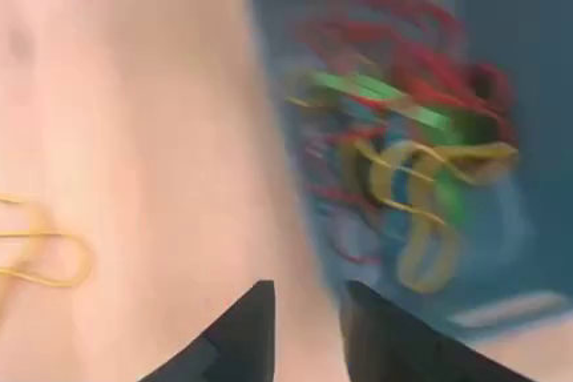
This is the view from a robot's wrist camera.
- Is the smooth blue-teal bin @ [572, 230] positioned to the left or right of the gripper in this frame?
- right
- how much further does the gripper need to advance to be level with the smooth blue-teal bin
- about 10.3cm
